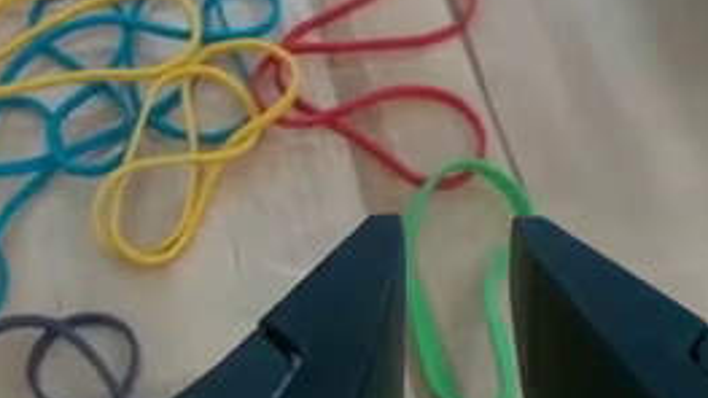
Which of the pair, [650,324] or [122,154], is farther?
[122,154]

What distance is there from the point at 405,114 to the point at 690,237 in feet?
0.285

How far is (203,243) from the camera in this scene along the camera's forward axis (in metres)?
0.230

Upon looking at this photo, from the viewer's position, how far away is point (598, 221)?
241 mm

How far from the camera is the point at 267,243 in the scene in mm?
231

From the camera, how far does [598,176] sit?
0.818 feet

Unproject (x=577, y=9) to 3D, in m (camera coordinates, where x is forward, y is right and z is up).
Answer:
(0.282, 0.073, 0.062)

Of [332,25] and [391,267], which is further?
[332,25]

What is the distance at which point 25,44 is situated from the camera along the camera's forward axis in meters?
0.258

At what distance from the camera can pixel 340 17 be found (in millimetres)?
272

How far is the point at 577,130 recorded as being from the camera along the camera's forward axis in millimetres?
257

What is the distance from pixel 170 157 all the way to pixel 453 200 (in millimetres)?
78

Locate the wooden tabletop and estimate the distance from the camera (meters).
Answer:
(671, 146), 0.256 meters

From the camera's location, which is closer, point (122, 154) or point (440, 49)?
point (122, 154)

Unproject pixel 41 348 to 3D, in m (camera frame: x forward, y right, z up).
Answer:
(0.213, -0.073, -0.034)

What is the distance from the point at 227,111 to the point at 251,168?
0.065 feet

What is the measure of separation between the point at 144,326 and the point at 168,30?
9.2 centimetres

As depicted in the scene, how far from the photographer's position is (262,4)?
0.273 metres
